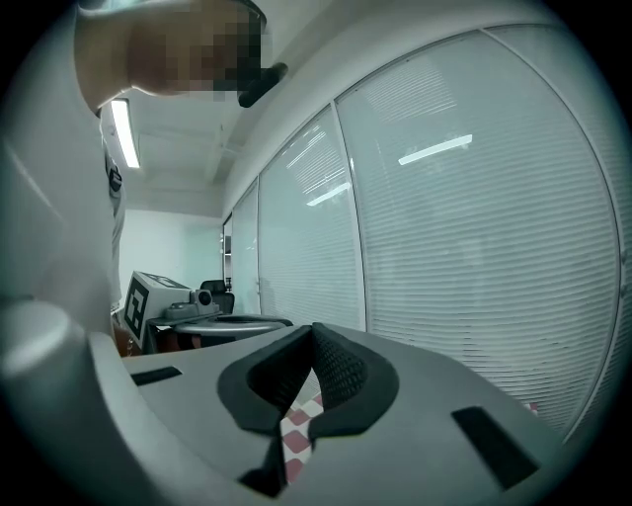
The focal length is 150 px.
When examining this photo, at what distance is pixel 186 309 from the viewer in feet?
0.402

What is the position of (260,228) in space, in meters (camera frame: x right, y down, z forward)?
(-0.547, -0.205, 1.392)

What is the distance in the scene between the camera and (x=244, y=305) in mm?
1700

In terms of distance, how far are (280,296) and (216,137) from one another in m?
2.564

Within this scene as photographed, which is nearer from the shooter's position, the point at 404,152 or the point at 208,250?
the point at 404,152

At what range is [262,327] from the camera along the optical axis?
4.36 inches

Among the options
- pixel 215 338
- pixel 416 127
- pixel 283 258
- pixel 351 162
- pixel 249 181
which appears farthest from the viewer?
pixel 249 181

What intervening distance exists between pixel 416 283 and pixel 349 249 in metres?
0.323

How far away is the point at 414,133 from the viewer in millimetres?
460

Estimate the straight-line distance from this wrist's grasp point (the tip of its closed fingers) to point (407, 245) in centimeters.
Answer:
53.6

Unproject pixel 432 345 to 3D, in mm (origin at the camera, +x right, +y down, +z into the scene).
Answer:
(427, 353, 412)

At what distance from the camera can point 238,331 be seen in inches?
4.10

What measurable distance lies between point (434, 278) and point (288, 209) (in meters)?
0.954

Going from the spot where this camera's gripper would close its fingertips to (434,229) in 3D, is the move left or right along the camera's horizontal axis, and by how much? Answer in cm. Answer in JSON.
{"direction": "right", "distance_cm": 41.7}

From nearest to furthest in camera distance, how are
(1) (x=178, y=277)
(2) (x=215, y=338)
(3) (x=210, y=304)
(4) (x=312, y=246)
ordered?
(2) (x=215, y=338) < (3) (x=210, y=304) < (4) (x=312, y=246) < (1) (x=178, y=277)

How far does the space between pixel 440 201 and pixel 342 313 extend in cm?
64.7

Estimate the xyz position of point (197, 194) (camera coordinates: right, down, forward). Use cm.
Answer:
(-250.2, -116.6, 252.8)

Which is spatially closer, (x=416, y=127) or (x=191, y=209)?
(x=416, y=127)

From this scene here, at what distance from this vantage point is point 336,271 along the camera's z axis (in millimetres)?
742

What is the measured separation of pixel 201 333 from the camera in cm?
9.5

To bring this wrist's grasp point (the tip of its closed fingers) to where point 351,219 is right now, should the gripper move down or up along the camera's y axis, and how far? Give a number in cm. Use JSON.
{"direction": "up", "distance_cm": 19.3}

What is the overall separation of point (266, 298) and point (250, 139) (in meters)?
2.320

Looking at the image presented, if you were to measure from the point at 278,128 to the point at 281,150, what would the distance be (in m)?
0.343

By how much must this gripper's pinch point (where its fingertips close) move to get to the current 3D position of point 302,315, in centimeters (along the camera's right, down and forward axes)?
(-8.2, 37.2, 80.5)

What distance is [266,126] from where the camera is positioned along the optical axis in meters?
1.496

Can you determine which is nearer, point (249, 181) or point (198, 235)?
point (249, 181)

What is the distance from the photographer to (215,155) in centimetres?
208.7
